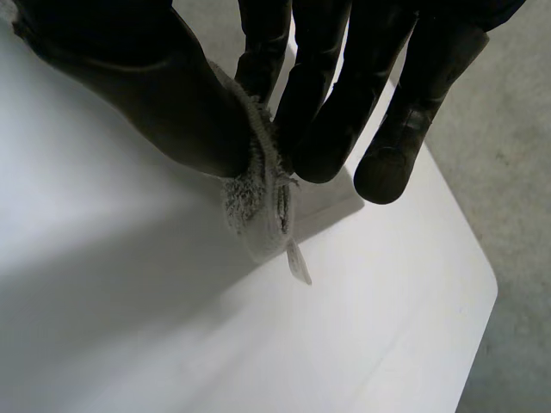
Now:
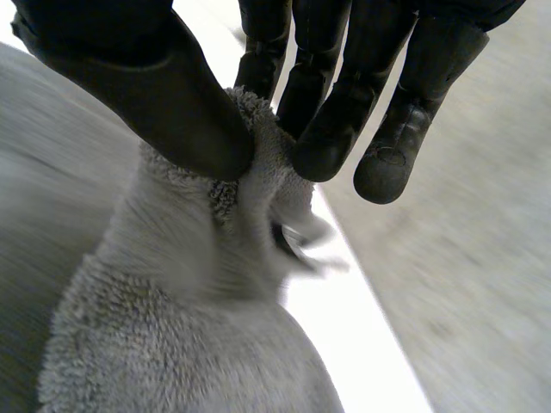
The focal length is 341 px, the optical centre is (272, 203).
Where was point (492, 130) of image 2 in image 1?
out of view
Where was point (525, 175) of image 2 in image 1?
out of view
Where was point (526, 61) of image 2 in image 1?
out of view
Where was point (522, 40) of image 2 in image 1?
out of view
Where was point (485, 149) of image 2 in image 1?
out of view
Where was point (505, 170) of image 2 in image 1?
out of view
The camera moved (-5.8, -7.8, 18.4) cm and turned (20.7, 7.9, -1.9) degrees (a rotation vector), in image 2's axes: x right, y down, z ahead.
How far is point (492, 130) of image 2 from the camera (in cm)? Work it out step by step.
Match in image 1: out of view, so can't triangulate
Depth ≈ 52.6 cm
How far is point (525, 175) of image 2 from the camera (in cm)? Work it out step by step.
Match in image 1: out of view, so can't triangulate
Depth ≈ 50.1 cm
